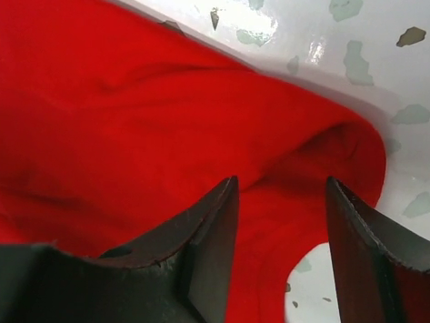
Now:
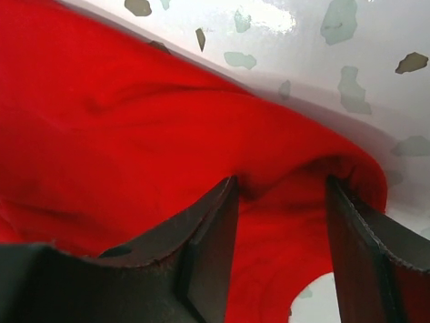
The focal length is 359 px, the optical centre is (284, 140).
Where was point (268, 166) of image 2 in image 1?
[276, 137]
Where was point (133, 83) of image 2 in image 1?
[145, 61]
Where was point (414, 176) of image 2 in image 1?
[411, 143]
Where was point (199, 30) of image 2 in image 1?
[213, 10]
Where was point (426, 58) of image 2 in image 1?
[424, 32]
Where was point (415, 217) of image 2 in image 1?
[411, 183]
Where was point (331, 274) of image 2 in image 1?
[328, 246]
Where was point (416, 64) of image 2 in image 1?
[415, 37]
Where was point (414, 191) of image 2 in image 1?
[410, 157]
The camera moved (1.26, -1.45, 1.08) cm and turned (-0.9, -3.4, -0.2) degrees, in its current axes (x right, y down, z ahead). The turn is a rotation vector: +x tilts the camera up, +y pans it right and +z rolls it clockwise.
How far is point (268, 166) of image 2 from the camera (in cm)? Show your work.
In image 1: (276, 137)
Lens distortion: small
Corrected for the turn = (276, 137) rotated by (0.9, 3.4, 0.2) degrees = (297, 131)
Shift in y = 131 − 166 = -35 px
Pixels from centre = 131 − 140 = -9 px
Depth = (focal length × move down − pixels from centre × move ahead) / shift = (359 × (-1.45) − (-9) × 1.08) / (-35) = (-520.55 − (-9.72)) / (-35) = -510.83 / (-35) = 14.6 cm
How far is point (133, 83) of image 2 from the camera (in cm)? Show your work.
In image 1: (145, 61)
Lens distortion: small
Corrected for the turn = (145, 61) rotated by (0.9, 3.4, 0.2) degrees = (169, 56)
Shift in x = 169 − 133 = 36 px
Pixels from centre = 169 − 284 = -115 px
Depth = (focal length × move right − pixels from centre × move ahead) / shift = (359 × 1.26 − (-115) × 1.08) / 36 = (452.34 − (-124.2)) / 36 = 576.54 / 36 = 16.0 cm
